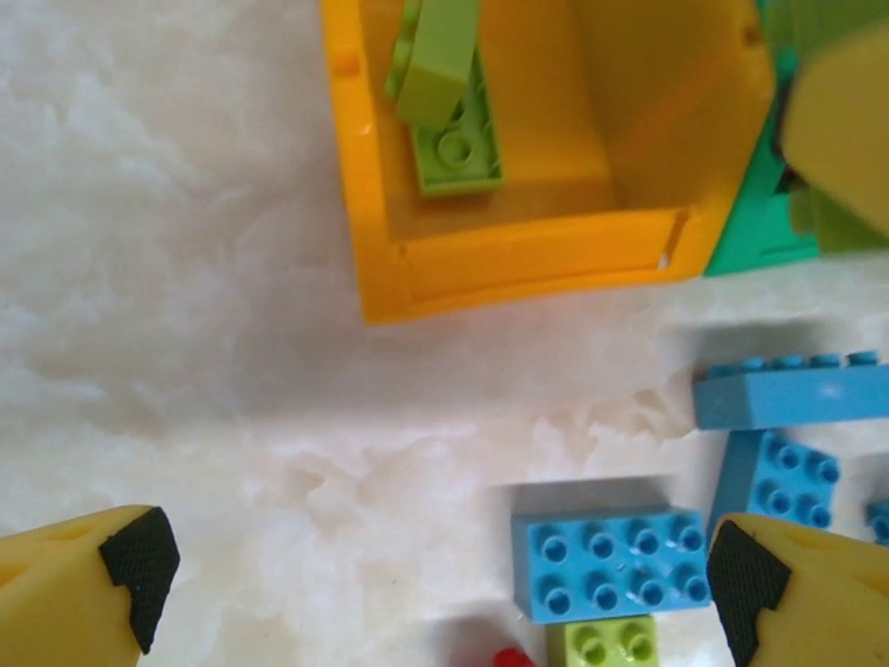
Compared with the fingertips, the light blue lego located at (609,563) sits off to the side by 5.7 centimeters right.
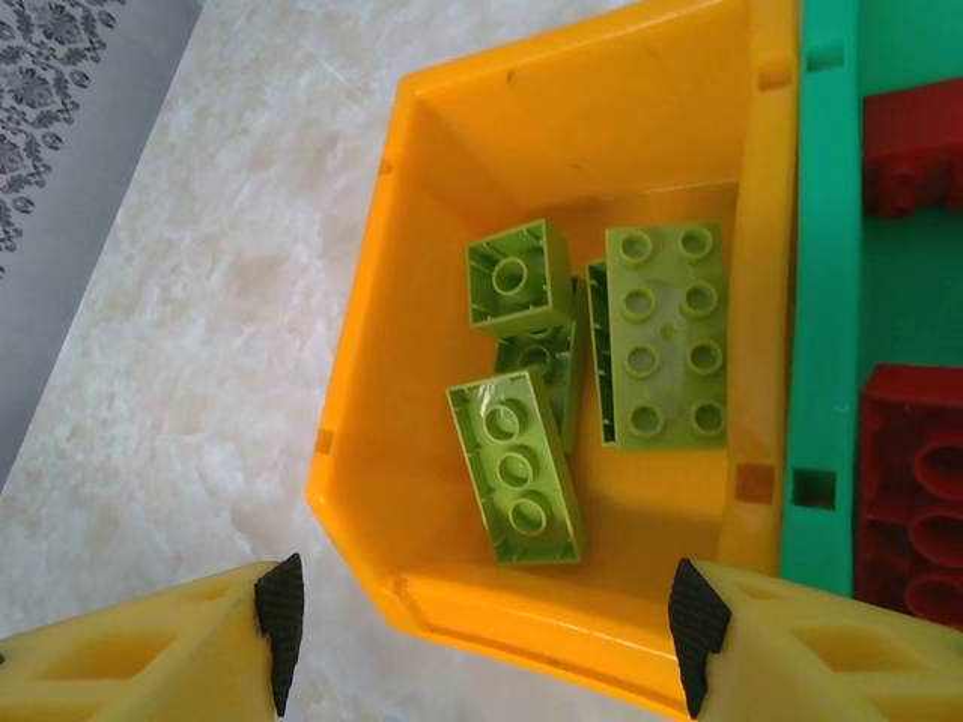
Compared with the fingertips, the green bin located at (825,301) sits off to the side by 6.3 centimeters right.
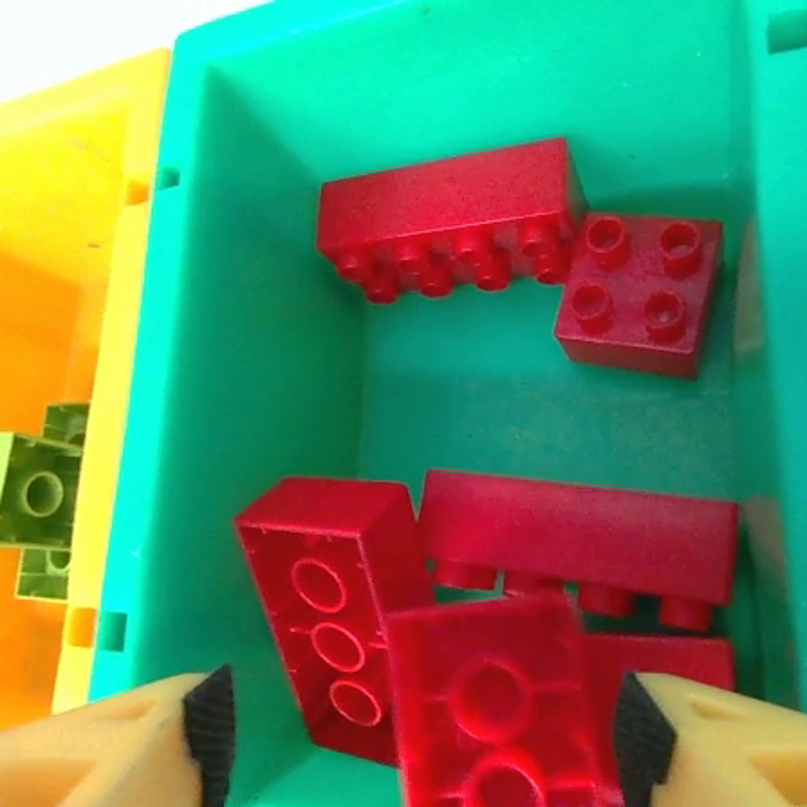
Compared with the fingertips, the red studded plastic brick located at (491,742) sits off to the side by 1.1 centimeters right.
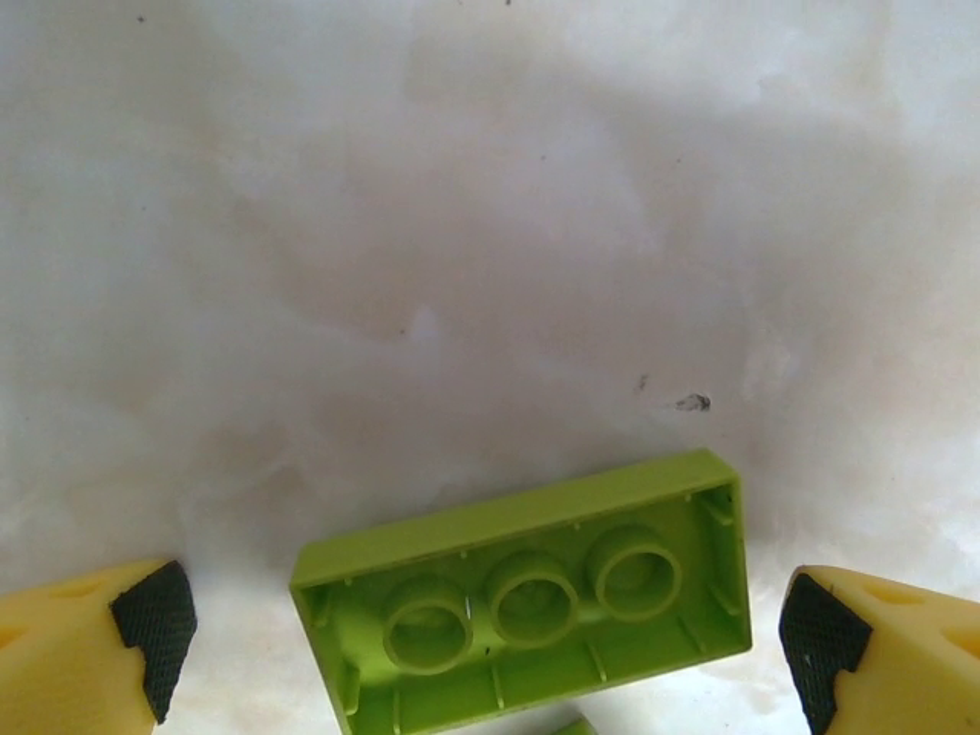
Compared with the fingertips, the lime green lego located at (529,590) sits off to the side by 0.7 centimeters right.
